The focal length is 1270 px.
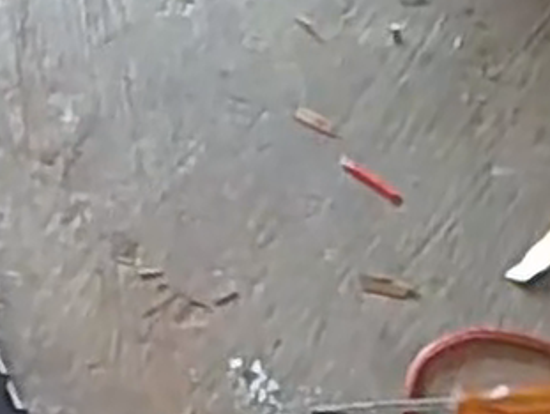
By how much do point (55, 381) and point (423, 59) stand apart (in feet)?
0.836

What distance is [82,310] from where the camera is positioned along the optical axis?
0.625m

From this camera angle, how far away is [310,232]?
645mm

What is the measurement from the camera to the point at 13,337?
0.618 metres

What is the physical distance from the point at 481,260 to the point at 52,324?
0.704 feet

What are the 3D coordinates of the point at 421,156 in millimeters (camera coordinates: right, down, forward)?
(75, -26, 662)

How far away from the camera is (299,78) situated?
2.209 ft

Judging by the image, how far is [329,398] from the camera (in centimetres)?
61.8

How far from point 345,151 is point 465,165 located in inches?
2.44

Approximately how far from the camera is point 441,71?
679 mm

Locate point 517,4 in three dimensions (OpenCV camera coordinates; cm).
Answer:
(13.1, -10.9, 69.0)

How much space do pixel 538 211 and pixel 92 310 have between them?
0.230 meters

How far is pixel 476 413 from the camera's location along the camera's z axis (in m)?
0.605

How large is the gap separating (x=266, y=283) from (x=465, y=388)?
0.351 ft

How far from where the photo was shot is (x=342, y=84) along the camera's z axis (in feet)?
2.212

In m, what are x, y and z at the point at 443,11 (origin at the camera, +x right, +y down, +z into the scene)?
(0.091, -0.106, 0.690)

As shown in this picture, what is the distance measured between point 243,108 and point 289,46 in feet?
0.147

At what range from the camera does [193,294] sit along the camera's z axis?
0.631 m
